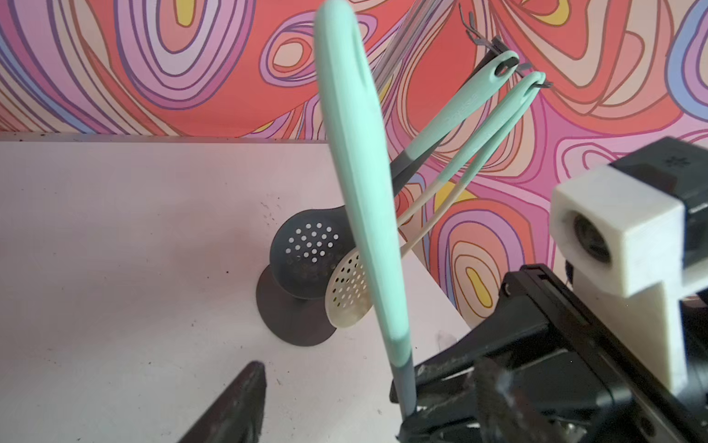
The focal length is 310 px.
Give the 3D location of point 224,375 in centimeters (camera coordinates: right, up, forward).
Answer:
(-14.9, -16.7, 37.7)

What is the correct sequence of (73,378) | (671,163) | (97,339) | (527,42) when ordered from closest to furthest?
(671,163), (73,378), (97,339), (527,42)

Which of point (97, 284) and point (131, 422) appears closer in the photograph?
point (131, 422)

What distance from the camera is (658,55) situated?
0.461 m

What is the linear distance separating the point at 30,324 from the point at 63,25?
1.081ft

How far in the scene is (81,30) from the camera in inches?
15.71

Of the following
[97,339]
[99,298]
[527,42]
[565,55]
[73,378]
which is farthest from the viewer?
[527,42]

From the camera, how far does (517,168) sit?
0.624 metres

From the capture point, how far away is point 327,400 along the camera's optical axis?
1.381 feet

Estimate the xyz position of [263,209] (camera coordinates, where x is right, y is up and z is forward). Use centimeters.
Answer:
(-16.3, 2.2, 56.9)

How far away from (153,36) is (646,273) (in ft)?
1.924

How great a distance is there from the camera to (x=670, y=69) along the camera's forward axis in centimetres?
45.4

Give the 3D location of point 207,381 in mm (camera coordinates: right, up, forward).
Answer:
(-162, -166, 364)

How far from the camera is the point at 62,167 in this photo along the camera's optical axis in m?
0.423

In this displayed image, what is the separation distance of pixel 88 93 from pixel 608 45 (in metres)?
0.834

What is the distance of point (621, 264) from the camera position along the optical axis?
91 millimetres

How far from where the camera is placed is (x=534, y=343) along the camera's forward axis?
5.84 inches

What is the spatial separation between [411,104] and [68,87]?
640 millimetres

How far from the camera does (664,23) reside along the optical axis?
44.9cm

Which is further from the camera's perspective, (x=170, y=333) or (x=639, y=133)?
(x=639, y=133)

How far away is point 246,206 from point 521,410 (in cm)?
53.7

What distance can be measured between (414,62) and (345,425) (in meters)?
0.713
